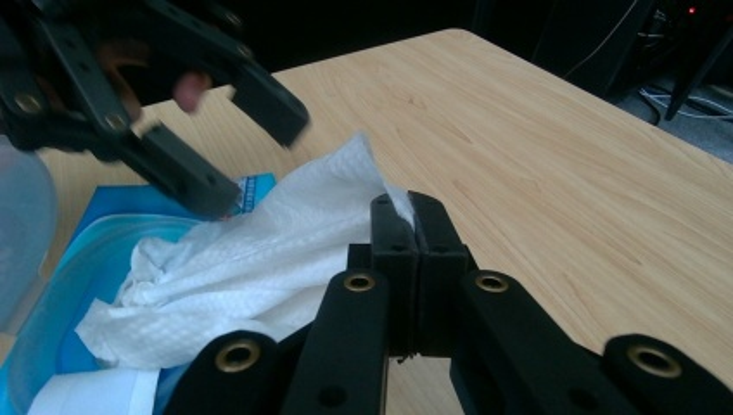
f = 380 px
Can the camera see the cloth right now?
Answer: yes
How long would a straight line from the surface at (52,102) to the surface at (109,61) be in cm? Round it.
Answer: roughly 4 cm
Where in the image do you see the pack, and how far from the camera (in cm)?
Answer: (111,215), 21 cm
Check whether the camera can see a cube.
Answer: no
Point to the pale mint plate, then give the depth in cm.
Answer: I can't see the pale mint plate here.
